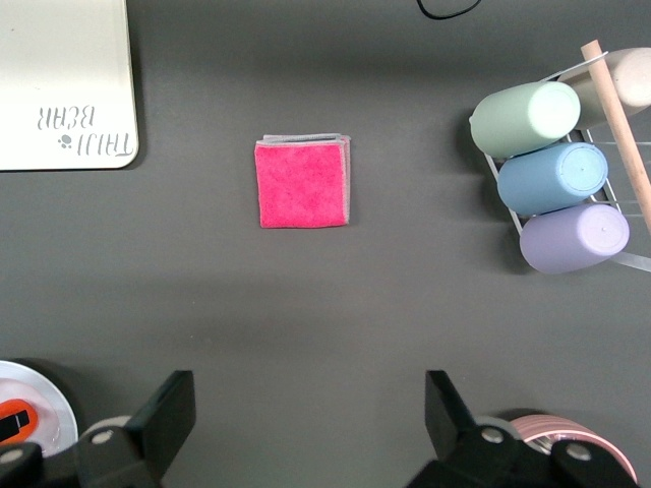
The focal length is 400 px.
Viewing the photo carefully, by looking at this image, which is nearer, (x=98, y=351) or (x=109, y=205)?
(x=109, y=205)

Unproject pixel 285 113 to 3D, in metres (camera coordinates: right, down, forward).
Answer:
(-0.057, -0.176, 0.525)

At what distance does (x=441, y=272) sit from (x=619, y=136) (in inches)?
10.36

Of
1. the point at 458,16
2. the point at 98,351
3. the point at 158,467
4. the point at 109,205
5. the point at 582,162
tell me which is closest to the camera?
the point at 158,467

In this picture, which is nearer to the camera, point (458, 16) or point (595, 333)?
point (458, 16)

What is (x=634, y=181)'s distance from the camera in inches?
14.20

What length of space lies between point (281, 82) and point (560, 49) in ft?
1.194

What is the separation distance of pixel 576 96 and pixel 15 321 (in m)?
0.780

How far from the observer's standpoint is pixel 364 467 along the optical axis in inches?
23.72

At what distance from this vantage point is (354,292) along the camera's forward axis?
1.837ft

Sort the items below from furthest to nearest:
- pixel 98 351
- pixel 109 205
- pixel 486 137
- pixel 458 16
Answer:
pixel 98 351 → pixel 109 205 → pixel 458 16 → pixel 486 137

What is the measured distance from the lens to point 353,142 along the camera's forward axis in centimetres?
52.8

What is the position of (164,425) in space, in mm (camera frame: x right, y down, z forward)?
(-52, 57, 124)

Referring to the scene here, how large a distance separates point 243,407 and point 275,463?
10.4cm

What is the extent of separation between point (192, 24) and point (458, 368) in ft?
1.967

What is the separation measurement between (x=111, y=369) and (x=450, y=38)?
67.3 cm

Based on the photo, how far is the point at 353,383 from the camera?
1.909ft

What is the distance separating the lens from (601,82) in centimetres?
34.8

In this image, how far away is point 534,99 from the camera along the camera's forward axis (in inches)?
14.33

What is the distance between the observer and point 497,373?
57.2 centimetres

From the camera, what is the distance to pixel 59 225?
0.561 m

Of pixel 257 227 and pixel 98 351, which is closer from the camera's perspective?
pixel 257 227

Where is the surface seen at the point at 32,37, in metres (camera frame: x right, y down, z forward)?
(-0.395, -0.278, 0.521)
